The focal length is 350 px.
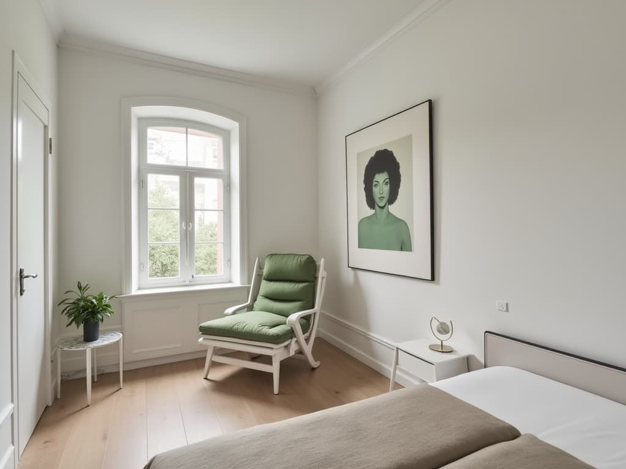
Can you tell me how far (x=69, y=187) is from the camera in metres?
2.99

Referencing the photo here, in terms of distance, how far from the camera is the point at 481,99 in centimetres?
217

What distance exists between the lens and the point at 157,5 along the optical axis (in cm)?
252

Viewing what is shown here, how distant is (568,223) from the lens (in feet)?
5.69

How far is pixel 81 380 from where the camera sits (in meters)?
2.95

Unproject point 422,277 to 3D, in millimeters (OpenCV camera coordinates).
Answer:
(813, 321, 2604)

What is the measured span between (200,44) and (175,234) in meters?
1.81

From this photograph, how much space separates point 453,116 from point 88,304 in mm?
2989

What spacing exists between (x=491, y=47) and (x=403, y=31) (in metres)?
0.89

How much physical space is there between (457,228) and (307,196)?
6.67ft

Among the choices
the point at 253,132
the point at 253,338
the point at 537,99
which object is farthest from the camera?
the point at 253,132

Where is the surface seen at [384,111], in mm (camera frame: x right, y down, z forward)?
(617, -1058, 3002)

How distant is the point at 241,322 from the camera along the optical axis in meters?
2.88

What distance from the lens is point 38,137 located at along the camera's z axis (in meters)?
2.36

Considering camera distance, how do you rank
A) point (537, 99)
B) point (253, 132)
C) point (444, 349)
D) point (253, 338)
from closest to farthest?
point (537, 99)
point (444, 349)
point (253, 338)
point (253, 132)

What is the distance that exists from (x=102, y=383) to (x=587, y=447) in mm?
3186

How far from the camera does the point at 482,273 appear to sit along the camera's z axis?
7.14 ft

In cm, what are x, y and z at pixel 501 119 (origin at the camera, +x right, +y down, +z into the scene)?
(111, -68, 205)

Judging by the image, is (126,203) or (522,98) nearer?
(522,98)

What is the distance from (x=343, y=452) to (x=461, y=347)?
1.46 m

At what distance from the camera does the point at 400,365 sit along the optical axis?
240 cm

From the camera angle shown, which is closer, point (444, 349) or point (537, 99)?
point (537, 99)

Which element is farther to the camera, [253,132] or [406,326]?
[253,132]
